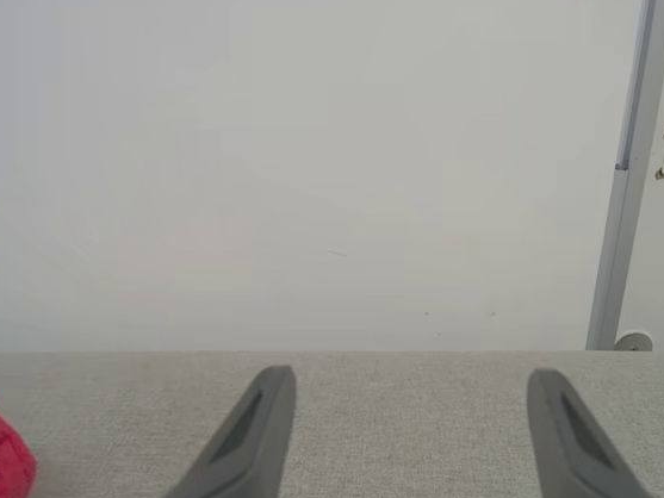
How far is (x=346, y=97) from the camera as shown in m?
0.510

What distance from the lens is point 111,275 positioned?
1.892ft

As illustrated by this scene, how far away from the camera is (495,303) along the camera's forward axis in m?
0.568

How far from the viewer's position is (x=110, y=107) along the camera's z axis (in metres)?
0.522

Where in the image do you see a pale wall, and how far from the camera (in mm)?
(118, 92), 517 mm

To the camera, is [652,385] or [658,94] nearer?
[652,385]

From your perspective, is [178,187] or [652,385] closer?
[652,385]

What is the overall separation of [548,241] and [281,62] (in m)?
0.288

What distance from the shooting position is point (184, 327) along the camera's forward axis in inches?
23.31

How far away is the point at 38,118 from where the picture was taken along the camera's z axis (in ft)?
1.733

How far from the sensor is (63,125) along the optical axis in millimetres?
530

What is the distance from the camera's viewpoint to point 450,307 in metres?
0.572

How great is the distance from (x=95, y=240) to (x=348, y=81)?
269 mm

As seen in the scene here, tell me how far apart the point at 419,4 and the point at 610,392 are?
331 mm

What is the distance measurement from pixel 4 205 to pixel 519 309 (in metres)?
0.482

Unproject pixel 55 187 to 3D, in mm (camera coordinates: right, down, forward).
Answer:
(-239, -52, 550)

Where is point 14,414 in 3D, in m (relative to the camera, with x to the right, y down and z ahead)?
(-0.183, 0.097, 0.361)

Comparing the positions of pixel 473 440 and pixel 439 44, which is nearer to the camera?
pixel 473 440
